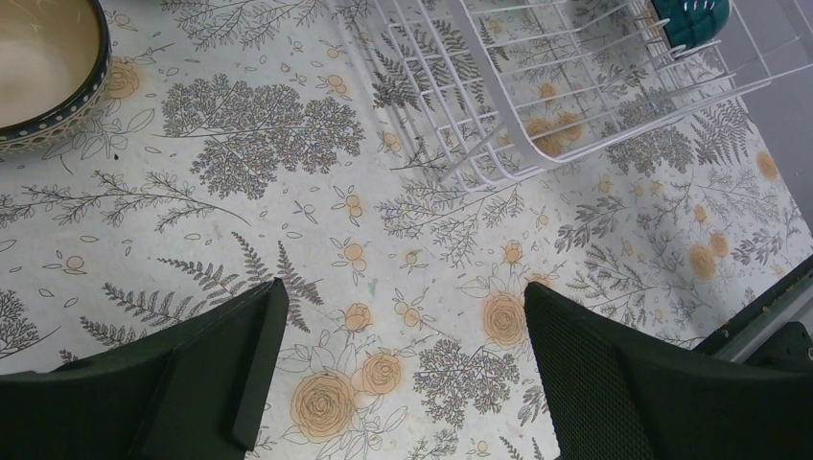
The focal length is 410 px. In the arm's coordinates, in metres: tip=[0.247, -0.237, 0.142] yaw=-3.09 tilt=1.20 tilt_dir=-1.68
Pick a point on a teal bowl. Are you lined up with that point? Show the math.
Teal bowl: pixel (698, 34)
Going straight down, the gripper lands at: (324, 318)
Offset right in the image ≈ 0.311 m
Offset up in the image ≈ 0.262 m
Image right, in the arm's axes = (cos(yaw), sin(yaw)) = (cos(-3.09), sin(-3.09)) = (-0.999, -0.052)
Image up, in the arm's axes = (-sin(yaw), cos(yaw)) = (0.052, -0.999)
Move = offset right * image right + offset up * image up = 0.311 * (-0.999, -0.052) + 0.262 * (0.052, -0.999) = (-0.297, -0.278) m
Target = tip + move = (0.247, -0.237) + (-0.297, -0.278) = (-0.050, -0.515) m
Length of the move = sqrt((-0.297)^2 + (-0.278)^2) = 0.407 m
Lined up (within 0.02 m)? 0.407 >= 0.02, so no
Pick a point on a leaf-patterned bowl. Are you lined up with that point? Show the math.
Leaf-patterned bowl: pixel (55, 34)
Going straight down, the gripper lands at: (324, 318)
Offset right in the image ≈ -0.165 m
Offset up in the image ≈ 0.148 m
Image right, in the arm's axes = (cos(yaw), sin(yaw)) = (cos(-3.09), sin(-3.09)) = (-0.999, -0.052)
Image up, in the arm's axes = (-sin(yaw), cos(yaw)) = (0.052, -0.999)
Move = offset right * image right + offset up * image up = -0.165 * (-0.999, -0.052) + 0.148 * (0.052, -0.999) = (0.173, -0.139) m
Target = tip + move = (0.247, -0.237) + (0.173, -0.139) = (0.420, -0.376) m
Length of the move = sqrt(0.173^2 + (-0.139)^2) = 0.222 m
Lined up (within 0.02 m)? 0.222 >= 0.02, so no
